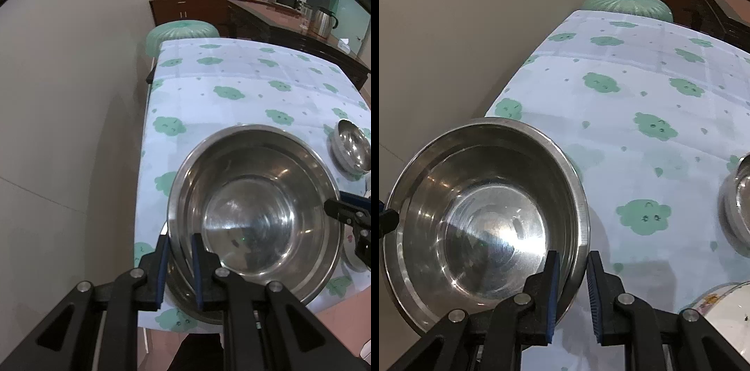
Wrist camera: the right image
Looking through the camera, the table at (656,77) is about 12.9 in away.
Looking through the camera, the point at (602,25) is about 16.8 in away.
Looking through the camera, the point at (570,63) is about 14.7 in away.
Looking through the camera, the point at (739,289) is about 5.3 in away.
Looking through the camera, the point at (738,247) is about 7.9 in away.
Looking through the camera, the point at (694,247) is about 8.5 in away.
